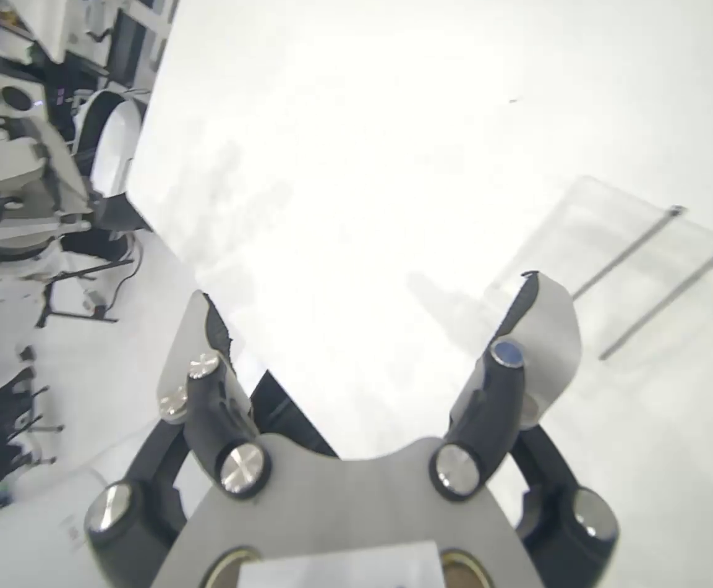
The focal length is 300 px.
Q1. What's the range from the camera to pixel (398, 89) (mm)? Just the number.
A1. 248

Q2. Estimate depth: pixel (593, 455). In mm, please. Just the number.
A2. 196

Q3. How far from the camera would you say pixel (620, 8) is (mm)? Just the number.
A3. 167

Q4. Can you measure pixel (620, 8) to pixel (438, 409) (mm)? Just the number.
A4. 315

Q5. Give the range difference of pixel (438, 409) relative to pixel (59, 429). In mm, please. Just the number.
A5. -2851

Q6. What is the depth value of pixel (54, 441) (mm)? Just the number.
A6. 3162

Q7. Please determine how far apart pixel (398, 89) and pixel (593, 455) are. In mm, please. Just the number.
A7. 332

